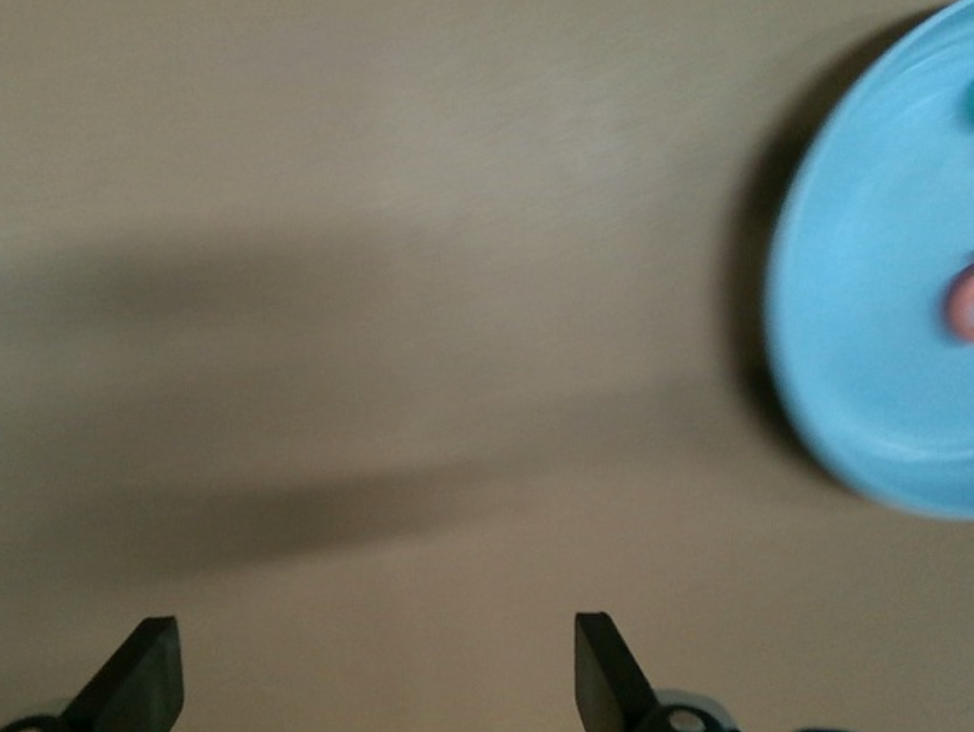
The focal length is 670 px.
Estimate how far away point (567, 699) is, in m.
0.297
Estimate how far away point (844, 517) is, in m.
0.288
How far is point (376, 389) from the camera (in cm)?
25.8
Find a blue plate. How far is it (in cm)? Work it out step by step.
Position in the image: (872, 363)
Opposite edges: (870, 70), (870, 495)
Apparent size = 495 - 70 = 425 px
Actual size: about 15.3 cm
Depth = focal length * actual size / apparent size = 670 * 15.3 / 425 = 24.1 cm
